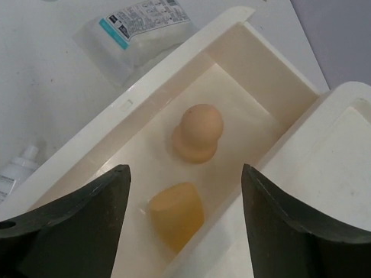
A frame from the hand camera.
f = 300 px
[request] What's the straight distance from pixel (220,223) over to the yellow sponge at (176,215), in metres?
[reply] My estimate is 0.054 m.
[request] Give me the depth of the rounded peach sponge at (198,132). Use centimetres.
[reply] About 24.6 cm.
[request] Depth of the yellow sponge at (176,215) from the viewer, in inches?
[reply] I'd say 8.6 in.
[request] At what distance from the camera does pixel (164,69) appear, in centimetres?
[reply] The camera is 21.4 cm from pixel (164,69).
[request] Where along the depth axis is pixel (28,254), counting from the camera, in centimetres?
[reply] 6.2 cm, roughly.
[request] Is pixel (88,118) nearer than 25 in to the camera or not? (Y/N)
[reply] Y
